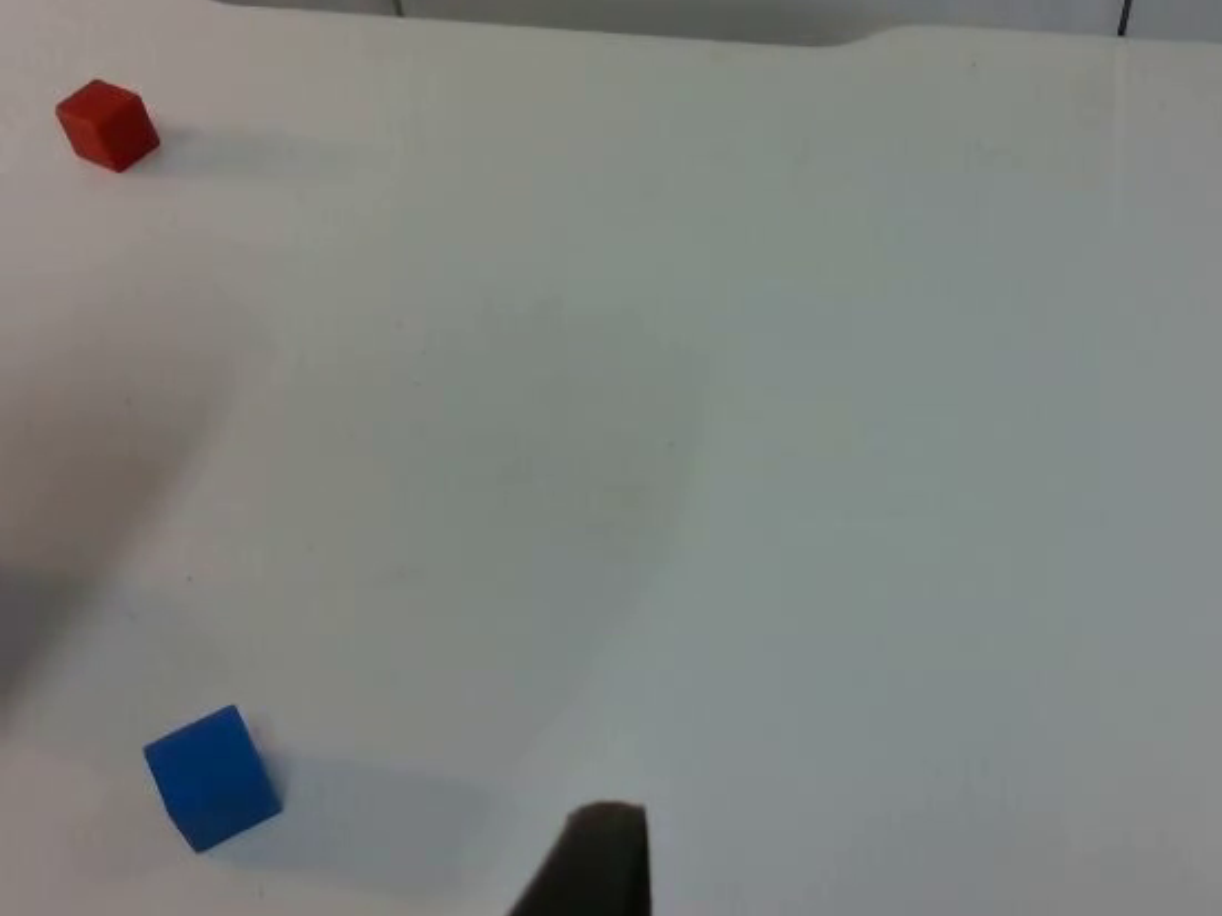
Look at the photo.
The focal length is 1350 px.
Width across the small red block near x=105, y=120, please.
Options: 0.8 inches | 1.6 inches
1.6 inches
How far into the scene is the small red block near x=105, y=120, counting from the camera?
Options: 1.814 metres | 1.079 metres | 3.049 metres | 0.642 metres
0.642 metres
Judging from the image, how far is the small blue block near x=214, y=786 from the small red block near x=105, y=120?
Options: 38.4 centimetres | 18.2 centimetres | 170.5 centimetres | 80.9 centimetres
38.4 centimetres
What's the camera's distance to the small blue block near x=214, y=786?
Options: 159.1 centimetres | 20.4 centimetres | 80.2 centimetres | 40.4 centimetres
40.4 centimetres
